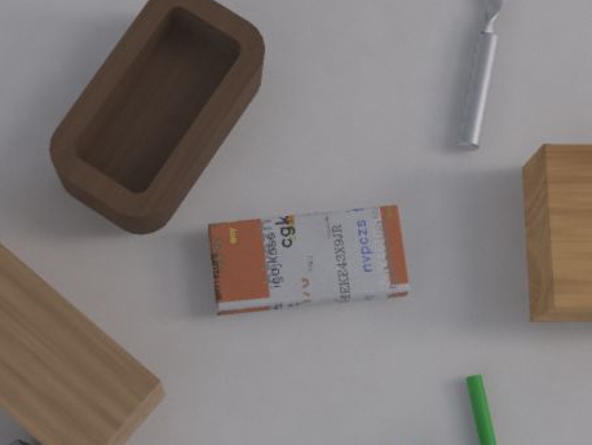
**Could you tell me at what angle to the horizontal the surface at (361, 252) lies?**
0°

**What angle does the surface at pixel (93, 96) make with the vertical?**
90°

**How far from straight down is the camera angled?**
15°

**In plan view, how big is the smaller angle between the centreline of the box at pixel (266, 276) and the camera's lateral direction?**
7°

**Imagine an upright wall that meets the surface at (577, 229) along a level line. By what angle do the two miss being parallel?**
90°

